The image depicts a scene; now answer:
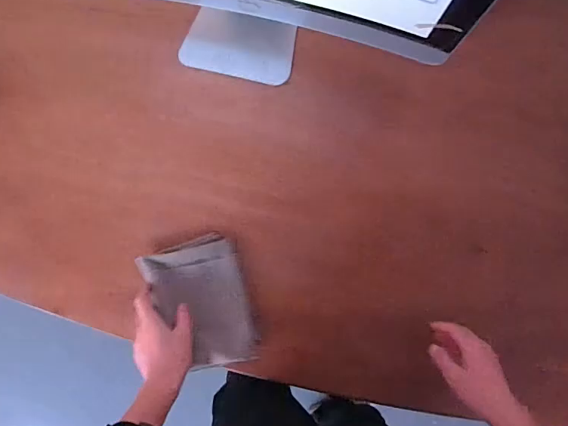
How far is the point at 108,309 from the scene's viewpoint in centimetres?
65.0

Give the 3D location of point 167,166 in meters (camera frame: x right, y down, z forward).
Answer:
(-0.173, -0.070, 0.674)

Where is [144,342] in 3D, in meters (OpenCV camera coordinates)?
(-0.174, 0.162, 0.549)

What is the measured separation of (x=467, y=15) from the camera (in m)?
0.470

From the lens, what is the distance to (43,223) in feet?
2.194

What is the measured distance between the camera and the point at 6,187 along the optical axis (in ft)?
2.212

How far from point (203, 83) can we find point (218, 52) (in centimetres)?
5.4

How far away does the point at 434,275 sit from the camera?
64.8 cm

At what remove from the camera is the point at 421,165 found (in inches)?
26.30

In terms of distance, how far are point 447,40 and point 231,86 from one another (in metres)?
0.327

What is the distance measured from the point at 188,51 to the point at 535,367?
0.742m

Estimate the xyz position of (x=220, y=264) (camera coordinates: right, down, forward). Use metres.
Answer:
(-0.085, 0.069, 0.614)

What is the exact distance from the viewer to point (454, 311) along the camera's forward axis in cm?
63.7

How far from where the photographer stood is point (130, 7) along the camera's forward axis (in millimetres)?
688

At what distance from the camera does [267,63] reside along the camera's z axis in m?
0.684

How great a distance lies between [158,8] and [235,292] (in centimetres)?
47.2

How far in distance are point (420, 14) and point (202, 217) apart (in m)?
0.407
